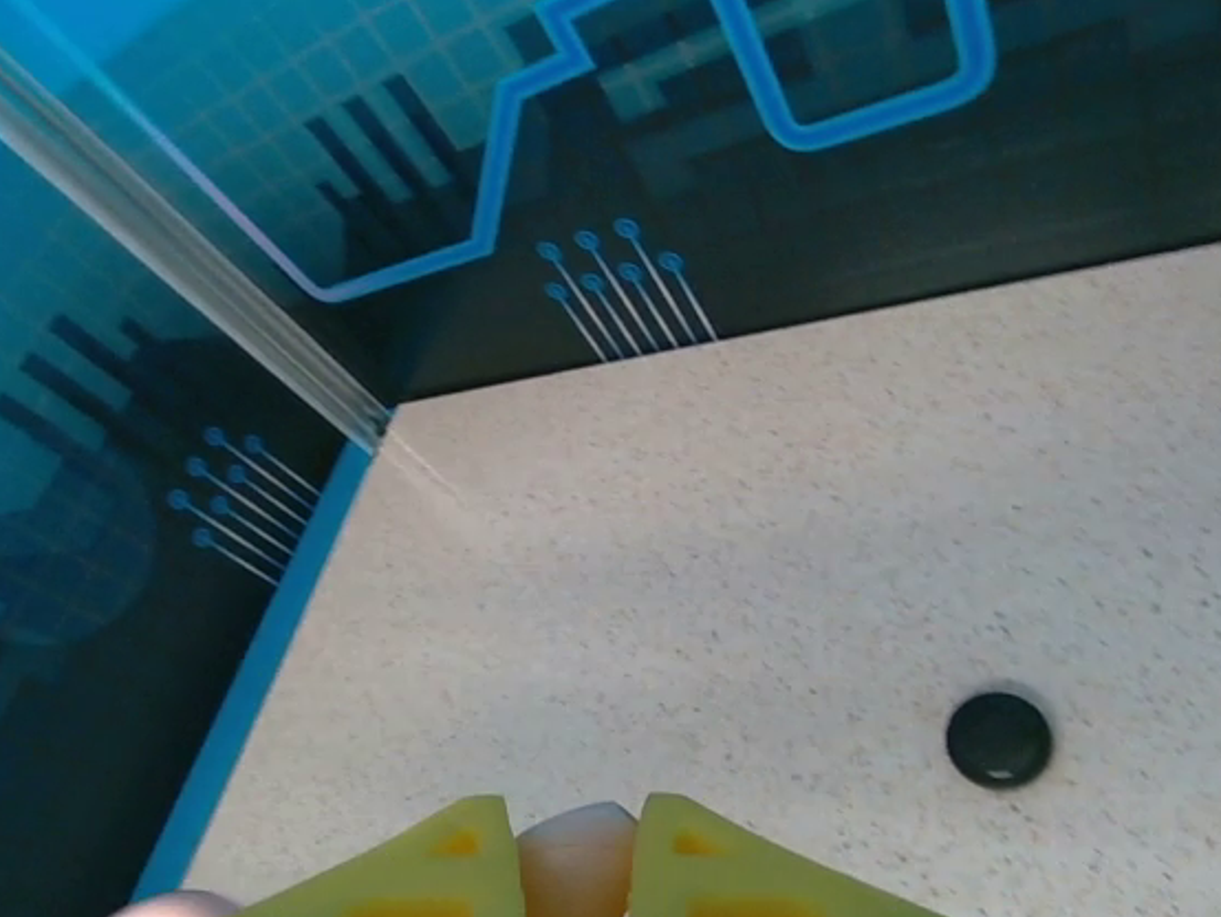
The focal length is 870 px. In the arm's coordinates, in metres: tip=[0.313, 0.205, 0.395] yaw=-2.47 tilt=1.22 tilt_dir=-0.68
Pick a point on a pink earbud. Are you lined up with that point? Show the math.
Pink earbud: at (576, 867)
Where the gripper would land if it went straight down: (577, 847)
Error right in the picture ≈ 0.001 m
Error up in the picture ≈ -0.003 m
Picture right, in the arm's axes = (cos(yaw), sin(yaw)) = (cos(-2.47), sin(-2.47)) = (-0.783, -0.622)
Picture up, in the arm's axes = (-sin(yaw), cos(yaw)) = (0.622, -0.783)
Move = error right × picture right + error up × picture up = 0.001 × (-0.783, -0.622) + (-0.003) × (0.622, -0.783) = (-0.003, 0.002) m
Target = tip + move = (0.313, 0.205) + (-0.003, 0.002) = (0.310, 0.207) m
Distance to move = √((-0.003)² + 0.002²) = 0.004 m
Lined up (within 0.02 m)? 0.004 < 0.02, so yes
